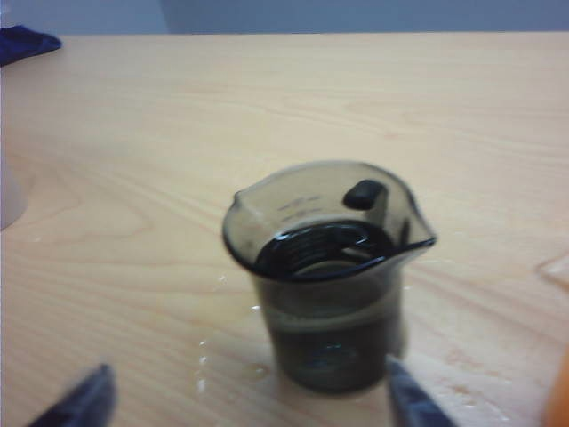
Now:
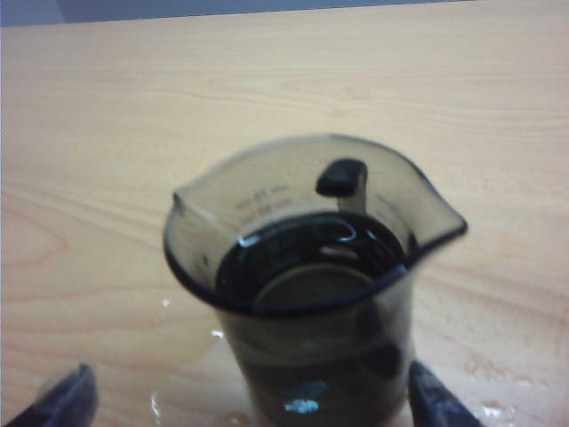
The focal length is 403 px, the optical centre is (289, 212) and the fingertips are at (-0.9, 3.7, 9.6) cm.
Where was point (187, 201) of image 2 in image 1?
[243, 200]
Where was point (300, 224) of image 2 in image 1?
[328, 228]
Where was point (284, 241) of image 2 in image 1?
[313, 239]
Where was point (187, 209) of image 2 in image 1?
[242, 206]
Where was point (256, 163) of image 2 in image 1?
[300, 177]
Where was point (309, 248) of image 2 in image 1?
[334, 248]
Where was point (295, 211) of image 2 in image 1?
[324, 217]
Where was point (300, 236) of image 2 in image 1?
[326, 236]
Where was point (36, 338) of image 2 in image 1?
[124, 292]
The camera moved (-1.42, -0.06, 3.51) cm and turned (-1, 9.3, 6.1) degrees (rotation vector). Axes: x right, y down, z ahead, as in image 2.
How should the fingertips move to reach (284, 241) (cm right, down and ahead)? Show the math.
In image 1: (313, 239)
Lens distortion: small
With the camera's turn undone = (313, 239) rotated by (1, -9.3, -6.1) degrees = (250, 233)
Parallax in x = 250 - 284 = -34 px
Pixels from centre = 250 - 289 = -39 px
Depth = (focal length * move right - pixels from centre * move ahead) / parallax = (403 * (-1.42) - (-39) * 3.51) / (-34) = (-572.26 - (-136.89)) / (-34) = -435.37 / (-34) = 12.8 cm
Right of the camera = (x - centre x) * depth / focal length = (284 - 289) * 12.8 / 403 = -0.2 cm
Down from the camera = (y - centre y) * depth / focal length = (241 - 212) * 12.8 / 403 = 0.9 cm
From the fingertips = (right, down, depth) - fingertips = (-0.2, 0.9, 12.8) - (-0.9, 3.7, 9.6) = (0.7, -2.8, 3.2) cm
Would the fingertips close on that exact spot? no
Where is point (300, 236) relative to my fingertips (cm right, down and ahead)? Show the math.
In image 1: (326, 236)
Lens distortion: small
With the camera's turn undone = (326, 236) rotated by (1, -9.3, -6.1) degrees = (263, 228)
Parallax in x = 263 - 300 = -37 px
Pixels from centre = 263 - 289 = -26 px
Depth = (focal length * move right - pixels from centre * move ahead) / parallax = (403 * (-1.42) - (-26) * 3.51) / (-37) = (-572.26 - (-91.26)) / (-37) = -481 / (-37) = 13.0 cm
Right of the camera = (x - centre x) * depth / focal length = (300 - 289) * 13.0 / 403 = 0.4 cm
Down from the camera = (y - centre y) * depth / focal length = (236 - 212) * 13.0 / 403 = 0.8 cm
From the fingertips = (right, down, depth) - fingertips = (0.4, 0.8, 13.0) - (-0.9, 3.7, 9.6) = (1.3, -2.9, 3.4) cm
Would the fingertips close on that exact spot? no
